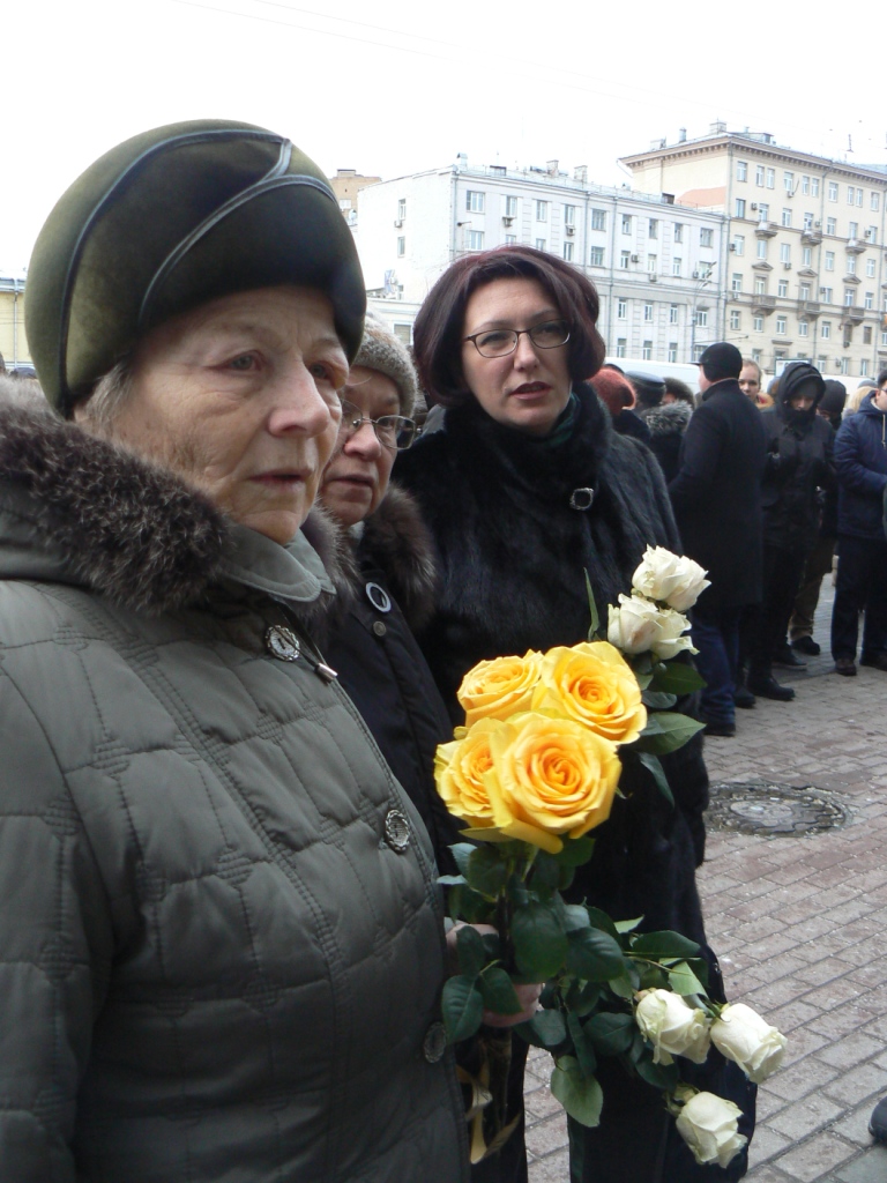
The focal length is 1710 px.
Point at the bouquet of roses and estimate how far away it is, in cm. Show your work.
Pixel: (539, 850)
Opposite edges: (591, 600), (596, 1121)
Apparent size = sqrt((596 - 591)^2 + (1121 - 600)^2) = 521 px
Real size: about 46.0 cm
Depth = focal length * real size / apparent size = 1710 * 46.0 / 521 = 151.0 cm
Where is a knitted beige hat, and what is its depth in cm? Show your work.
Pixel: (388, 361)
Opposite edges: (365, 321), (414, 406)
Apparent size = sqrt((414 - 365)^2 + (406 - 321)^2) = 98 px
Real size: about 10.5 cm
Depth = focal length * real size / apparent size = 1710 * 10.5 / 98 = 183.2 cm
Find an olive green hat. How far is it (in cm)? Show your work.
Pixel: (181, 245)
Opposite edges: (28, 302), (330, 188)
Apparent size = sqrt((330 - 28)^2 + (302 - 188)^2) = 323 px
Real size: about 25.7 cm
Depth = focal length * real size / apparent size = 1710 * 25.7 / 323 = 136.1 cm
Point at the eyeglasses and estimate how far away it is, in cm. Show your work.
Pixel: (513, 335)
Opposite edges: (466, 340), (569, 332)
Apparent size = sqrt((569 - 466)^2 + (340 - 332)^2) = 103 px
Real size: about 12.6 cm
Depth = focal length * real size / apparent size = 1710 * 12.6 / 103 = 209.2 cm
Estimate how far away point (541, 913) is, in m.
1.476
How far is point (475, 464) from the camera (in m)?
2.111
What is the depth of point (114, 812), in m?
1.272
